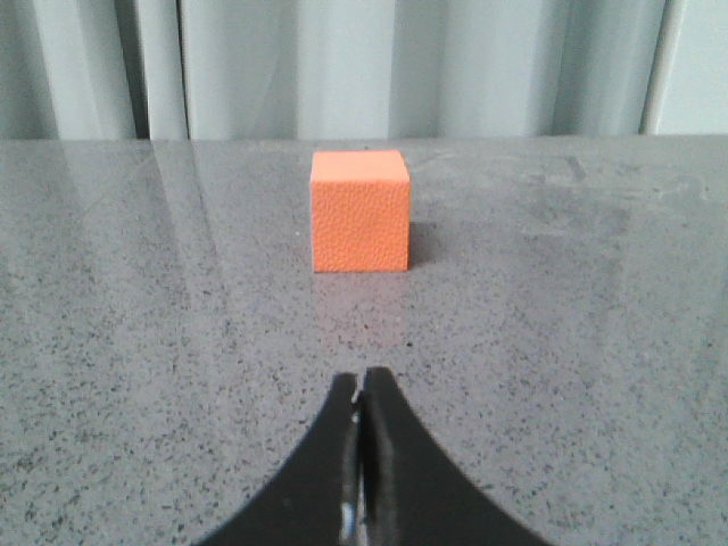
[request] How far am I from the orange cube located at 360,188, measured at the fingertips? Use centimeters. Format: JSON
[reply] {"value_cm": 22.3}
